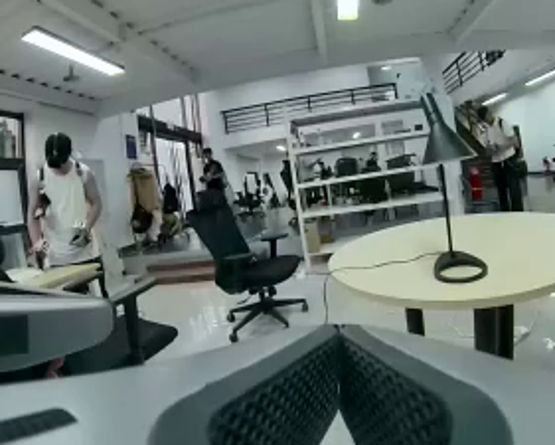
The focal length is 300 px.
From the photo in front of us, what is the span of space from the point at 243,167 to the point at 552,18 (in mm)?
6284

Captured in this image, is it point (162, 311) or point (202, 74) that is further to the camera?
point (202, 74)

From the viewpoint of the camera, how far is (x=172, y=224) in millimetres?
5886

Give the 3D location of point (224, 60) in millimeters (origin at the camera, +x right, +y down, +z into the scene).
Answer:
(-859, -2333, 4066)

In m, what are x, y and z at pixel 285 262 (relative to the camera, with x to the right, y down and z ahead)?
(0.061, 0.324, 2.487)

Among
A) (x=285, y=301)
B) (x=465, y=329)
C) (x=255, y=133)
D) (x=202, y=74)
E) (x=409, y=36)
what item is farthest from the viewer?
(x=255, y=133)

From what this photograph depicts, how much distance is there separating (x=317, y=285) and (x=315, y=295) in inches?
9.00

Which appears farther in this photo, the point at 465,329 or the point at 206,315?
the point at 206,315

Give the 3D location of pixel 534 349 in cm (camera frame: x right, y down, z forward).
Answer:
(141.7, 79.6, 130.2)

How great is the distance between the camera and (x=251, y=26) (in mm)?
3167

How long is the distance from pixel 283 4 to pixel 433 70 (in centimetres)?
230.1

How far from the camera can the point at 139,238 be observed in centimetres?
554.4

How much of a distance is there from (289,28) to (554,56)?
5.083 meters

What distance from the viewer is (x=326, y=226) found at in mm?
4371

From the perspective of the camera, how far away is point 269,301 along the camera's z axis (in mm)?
2513

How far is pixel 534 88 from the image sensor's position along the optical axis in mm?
4490

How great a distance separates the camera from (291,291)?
3179 mm

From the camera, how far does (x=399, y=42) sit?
3.657 m

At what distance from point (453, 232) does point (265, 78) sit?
3.962 meters

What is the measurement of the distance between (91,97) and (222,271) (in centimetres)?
441.0

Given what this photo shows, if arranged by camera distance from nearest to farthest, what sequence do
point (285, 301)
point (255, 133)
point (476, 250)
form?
point (476, 250) → point (285, 301) → point (255, 133)

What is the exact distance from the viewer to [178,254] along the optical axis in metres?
4.657

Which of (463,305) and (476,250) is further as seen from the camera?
(476,250)
